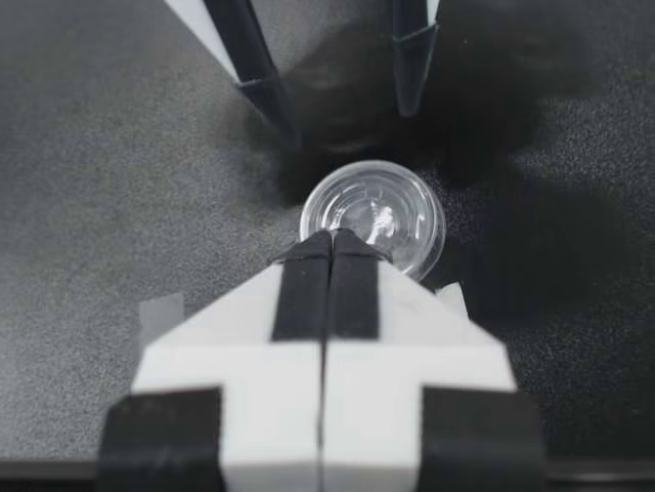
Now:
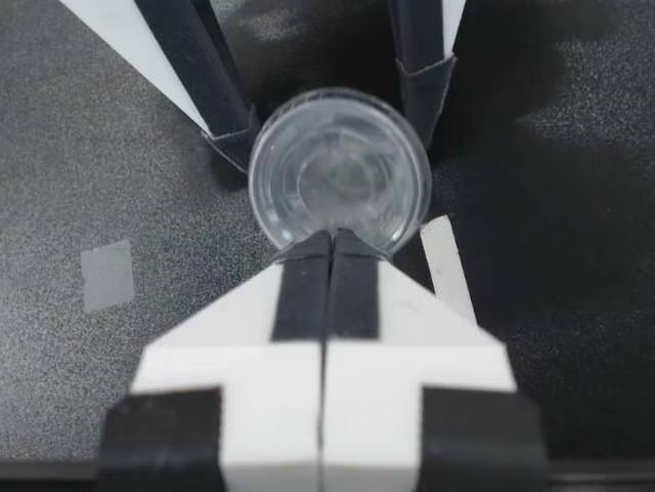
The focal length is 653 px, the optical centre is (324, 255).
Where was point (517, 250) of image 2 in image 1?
[520, 314]
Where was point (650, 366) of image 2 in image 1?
[633, 417]
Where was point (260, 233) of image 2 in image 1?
hidden
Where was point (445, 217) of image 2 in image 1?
[459, 284]
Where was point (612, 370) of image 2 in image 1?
[600, 420]
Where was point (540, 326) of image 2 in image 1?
[539, 380]
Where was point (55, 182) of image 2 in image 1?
[120, 241]
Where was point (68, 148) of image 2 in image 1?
[132, 212]
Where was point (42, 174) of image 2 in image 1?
[108, 234]
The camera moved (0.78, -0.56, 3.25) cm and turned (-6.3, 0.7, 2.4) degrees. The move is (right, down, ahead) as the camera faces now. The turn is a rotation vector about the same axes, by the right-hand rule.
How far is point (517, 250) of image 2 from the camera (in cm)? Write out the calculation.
Match in image 1: (520, 314)
Lens distortion: small
Corrected for the turn = (520, 314) rotated by (6.3, -0.7, -2.4) degrees = (512, 234)
Shift in y = 234 − 250 = -16 px
Pixels from centre = 234 − 255 = -21 px
Depth = (focal length × move down − pixels from centre × move ahead) ÷ shift = (653 × (-0.56) − (-21) × 3.25) ÷ (-16) = (-365.68 − (-68.25)) ÷ (-16) = -297.43 ÷ (-16) = 18.6 cm
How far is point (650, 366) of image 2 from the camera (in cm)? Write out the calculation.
Match in image 1: (633, 417)
Lens distortion: small
Corrected for the turn = (633, 417) rotated by (6.3, -0.7, -2.4) degrees = (622, 329)
Shift in y = 329 − 366 = -37 px
Pixels from centre = 329 − 255 = 74 px
Depth = (focal length × move down − pixels from centre × move ahead) ÷ shift = (653 × (-0.56) − 74 × 3.25) ÷ (-37) = (-365.68 − 240.5) ÷ (-37) = -606.18 ÷ (-37) = 16.4 cm
